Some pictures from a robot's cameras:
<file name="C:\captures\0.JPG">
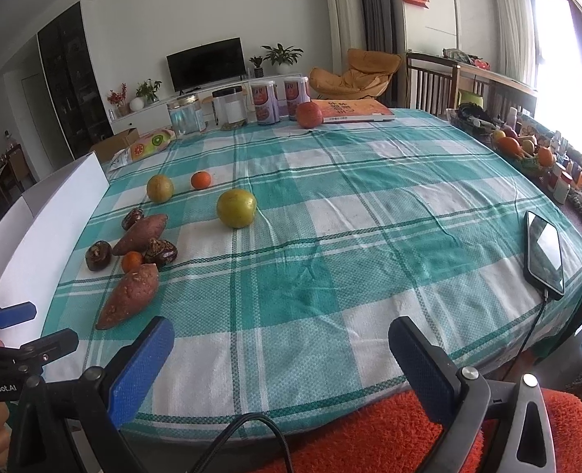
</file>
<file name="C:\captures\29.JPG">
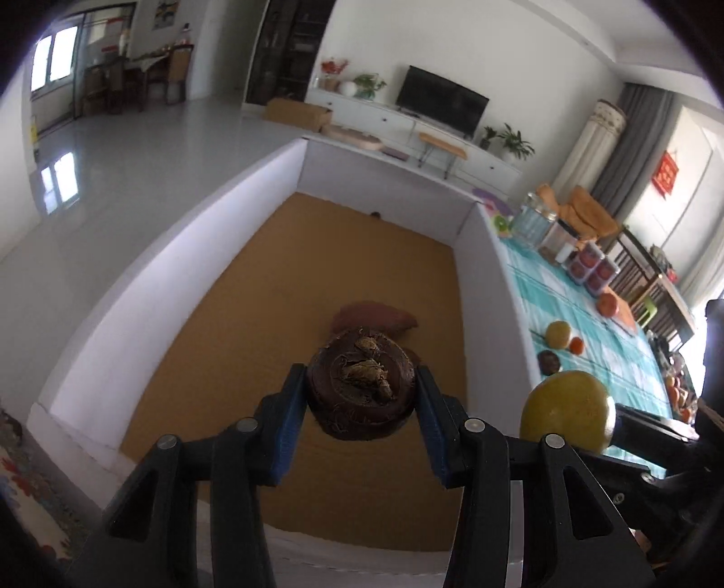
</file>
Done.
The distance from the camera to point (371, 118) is 2378 mm.
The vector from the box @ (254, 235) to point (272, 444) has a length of 307 mm.
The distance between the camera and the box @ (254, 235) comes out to 331 mm.
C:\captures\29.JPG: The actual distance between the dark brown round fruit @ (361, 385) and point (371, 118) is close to 2936 mm.
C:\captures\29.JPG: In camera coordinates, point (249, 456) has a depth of 66 mm.
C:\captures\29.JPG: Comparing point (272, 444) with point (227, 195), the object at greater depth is point (227, 195).
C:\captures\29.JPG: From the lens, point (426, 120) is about 2369 mm away.
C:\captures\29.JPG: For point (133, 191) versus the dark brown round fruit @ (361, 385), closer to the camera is the dark brown round fruit @ (361, 385).
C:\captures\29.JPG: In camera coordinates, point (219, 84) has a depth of 2790 mm.
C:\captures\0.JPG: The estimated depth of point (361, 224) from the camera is 304 mm.
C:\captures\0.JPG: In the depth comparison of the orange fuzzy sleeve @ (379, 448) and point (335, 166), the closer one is the orange fuzzy sleeve @ (379, 448).
